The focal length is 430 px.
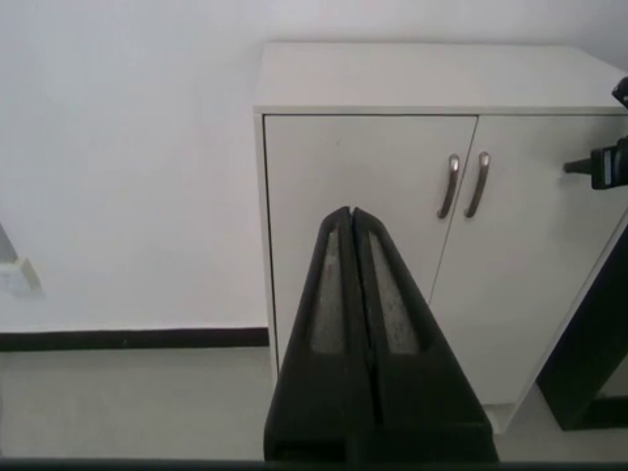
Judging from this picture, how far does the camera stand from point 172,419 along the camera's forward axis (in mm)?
957

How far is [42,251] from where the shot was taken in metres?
0.88

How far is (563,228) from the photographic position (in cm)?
57.7

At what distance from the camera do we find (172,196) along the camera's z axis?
81.4cm

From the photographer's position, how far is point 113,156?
756mm

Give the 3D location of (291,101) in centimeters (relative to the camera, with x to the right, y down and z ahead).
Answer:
(-2.3, -13.8, 44.2)

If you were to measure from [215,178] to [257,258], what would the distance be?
8.19 inches

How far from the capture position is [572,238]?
58.8cm

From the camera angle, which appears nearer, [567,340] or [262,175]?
[262,175]

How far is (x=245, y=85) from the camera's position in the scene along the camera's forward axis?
0.69 meters

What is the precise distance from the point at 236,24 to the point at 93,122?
292 millimetres

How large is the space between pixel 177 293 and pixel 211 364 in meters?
0.21

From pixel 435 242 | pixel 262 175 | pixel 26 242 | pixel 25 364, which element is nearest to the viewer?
pixel 262 175

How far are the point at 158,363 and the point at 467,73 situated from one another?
3.050 ft

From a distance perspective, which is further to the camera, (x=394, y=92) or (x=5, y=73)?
(x=5, y=73)

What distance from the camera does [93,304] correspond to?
0.98 meters

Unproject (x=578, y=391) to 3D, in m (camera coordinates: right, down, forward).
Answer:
(0.549, 0.324, 0.871)
